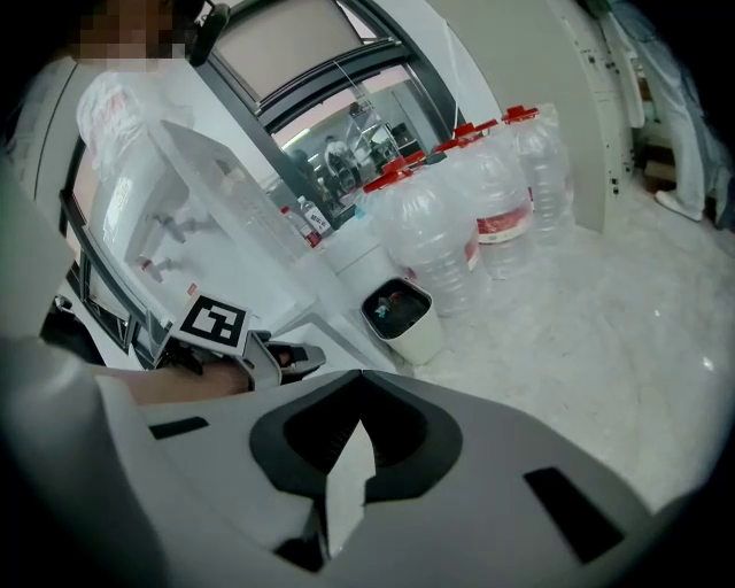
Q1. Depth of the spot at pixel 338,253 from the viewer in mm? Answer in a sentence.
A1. The spot at pixel 338,253 appears at a camera distance of 646 mm.

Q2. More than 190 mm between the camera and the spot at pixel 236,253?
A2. Yes.

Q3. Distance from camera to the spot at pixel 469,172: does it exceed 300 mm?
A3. Yes.

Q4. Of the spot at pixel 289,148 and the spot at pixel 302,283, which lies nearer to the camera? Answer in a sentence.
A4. Between the spot at pixel 302,283 and the spot at pixel 289,148, the nearer to the camera turns out to be the spot at pixel 302,283.

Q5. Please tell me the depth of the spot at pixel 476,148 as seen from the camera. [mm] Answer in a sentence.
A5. The z-distance from the camera to the spot at pixel 476,148 is 353 mm.

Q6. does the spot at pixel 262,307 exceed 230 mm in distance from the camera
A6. Yes.

